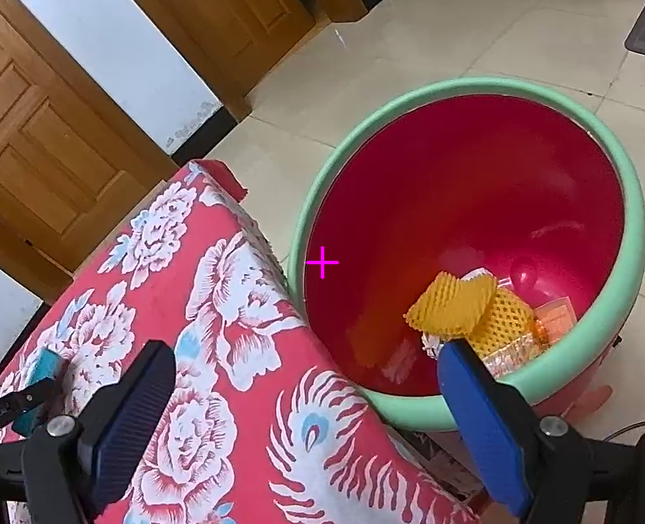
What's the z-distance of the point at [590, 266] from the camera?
Depth: 31.2 centimetres.

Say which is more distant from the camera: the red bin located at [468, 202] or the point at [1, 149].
That would be the point at [1, 149].

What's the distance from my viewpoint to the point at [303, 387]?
19.6 centimetres.

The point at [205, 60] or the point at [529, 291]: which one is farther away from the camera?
Farther: the point at [205, 60]

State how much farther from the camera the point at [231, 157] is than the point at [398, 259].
About 129.8 centimetres further away.

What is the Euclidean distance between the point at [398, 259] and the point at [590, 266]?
About 18.8 centimetres.

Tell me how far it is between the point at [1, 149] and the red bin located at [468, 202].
~209.0 centimetres

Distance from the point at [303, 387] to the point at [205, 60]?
182.6 centimetres or so.

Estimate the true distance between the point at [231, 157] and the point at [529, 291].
I'd say 150.2 centimetres.

